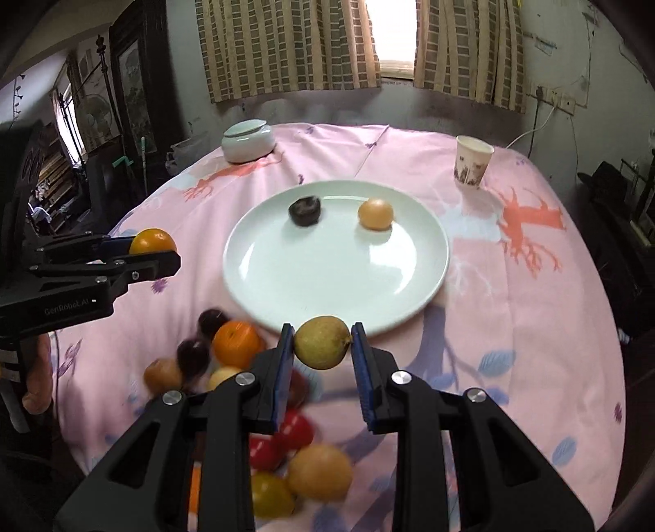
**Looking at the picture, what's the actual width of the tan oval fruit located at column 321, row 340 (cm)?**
around 2.5 centimeters

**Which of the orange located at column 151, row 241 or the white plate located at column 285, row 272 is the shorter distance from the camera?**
the orange

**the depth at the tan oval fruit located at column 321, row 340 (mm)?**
around 109 millimeters

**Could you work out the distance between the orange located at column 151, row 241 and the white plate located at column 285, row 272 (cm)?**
around 16.1 centimeters

